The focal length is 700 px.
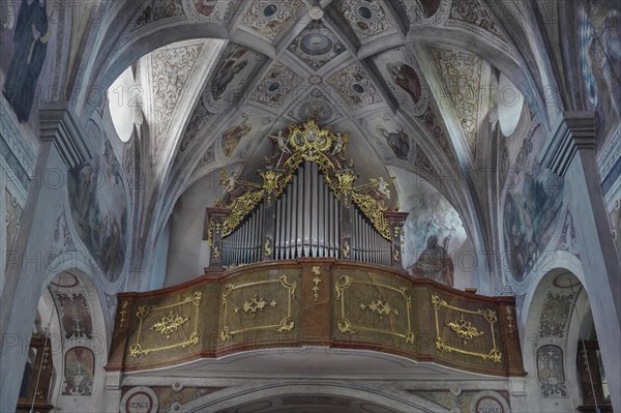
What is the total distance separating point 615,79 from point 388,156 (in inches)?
324

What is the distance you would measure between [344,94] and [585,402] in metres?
8.43

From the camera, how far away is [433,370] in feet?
40.5

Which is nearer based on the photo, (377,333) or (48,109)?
(48,109)

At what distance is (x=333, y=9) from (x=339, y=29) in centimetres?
48

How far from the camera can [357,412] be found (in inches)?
547

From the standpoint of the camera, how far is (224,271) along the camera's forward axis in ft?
42.3

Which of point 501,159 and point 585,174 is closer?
point 585,174

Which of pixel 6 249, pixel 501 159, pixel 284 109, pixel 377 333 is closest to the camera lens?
pixel 6 249

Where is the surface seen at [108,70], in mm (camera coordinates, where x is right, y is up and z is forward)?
(-3300, 2211, 11453)

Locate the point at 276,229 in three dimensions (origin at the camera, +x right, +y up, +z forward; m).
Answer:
(-0.71, -0.48, 14.92)

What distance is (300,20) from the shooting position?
1451 centimetres

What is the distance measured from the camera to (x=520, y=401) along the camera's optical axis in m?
12.3

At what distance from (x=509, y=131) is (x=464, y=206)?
208 centimetres

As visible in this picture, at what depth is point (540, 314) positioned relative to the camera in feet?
40.7

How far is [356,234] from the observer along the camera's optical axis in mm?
15039

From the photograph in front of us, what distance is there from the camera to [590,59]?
32.7 feet

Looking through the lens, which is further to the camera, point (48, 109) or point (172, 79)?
point (172, 79)

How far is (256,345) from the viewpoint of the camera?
1143 centimetres

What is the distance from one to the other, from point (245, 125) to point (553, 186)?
26.0 feet

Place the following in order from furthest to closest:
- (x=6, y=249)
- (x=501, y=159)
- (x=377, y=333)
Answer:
1. (x=501, y=159)
2. (x=377, y=333)
3. (x=6, y=249)

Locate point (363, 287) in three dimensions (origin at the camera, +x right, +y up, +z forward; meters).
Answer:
(0.91, -1.37, 11.96)

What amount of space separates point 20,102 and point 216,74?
6.54 meters
